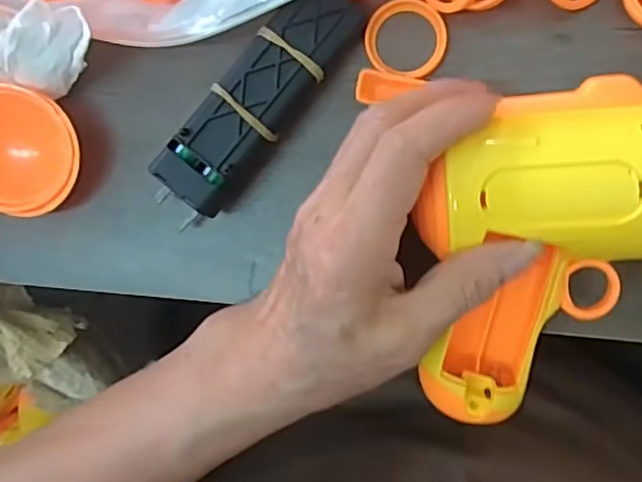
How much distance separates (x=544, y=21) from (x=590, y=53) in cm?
2.5

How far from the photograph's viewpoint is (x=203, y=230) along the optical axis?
0.926 ft

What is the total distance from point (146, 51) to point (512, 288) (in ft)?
0.633

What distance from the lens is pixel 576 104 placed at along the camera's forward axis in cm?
20.6

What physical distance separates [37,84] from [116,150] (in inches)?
1.66

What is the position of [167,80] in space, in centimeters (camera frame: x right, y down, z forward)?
(-7.0, -7.5, 28.4)

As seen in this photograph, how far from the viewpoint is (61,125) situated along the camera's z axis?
10.77 inches

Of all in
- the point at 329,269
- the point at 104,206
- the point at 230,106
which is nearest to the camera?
the point at 329,269

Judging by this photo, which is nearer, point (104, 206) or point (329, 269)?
point (329, 269)

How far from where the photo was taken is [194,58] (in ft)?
0.922

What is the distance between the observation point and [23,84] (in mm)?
275

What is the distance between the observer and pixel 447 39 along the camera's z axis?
25.7 cm

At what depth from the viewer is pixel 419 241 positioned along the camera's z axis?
0.230m

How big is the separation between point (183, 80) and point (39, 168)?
73mm

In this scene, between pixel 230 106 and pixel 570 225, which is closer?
pixel 570 225

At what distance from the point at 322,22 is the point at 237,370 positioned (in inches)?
5.69

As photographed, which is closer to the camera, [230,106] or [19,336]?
[230,106]

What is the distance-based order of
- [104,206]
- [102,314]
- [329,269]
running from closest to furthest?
[329,269], [104,206], [102,314]

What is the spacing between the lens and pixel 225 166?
10.01 inches

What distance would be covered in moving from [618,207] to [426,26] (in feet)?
0.386

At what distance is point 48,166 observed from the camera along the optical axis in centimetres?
27.9

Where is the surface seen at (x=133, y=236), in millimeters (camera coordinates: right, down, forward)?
(-84, -3, 286)

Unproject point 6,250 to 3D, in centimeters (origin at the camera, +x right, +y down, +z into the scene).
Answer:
(-14.5, 0.3, 29.9)
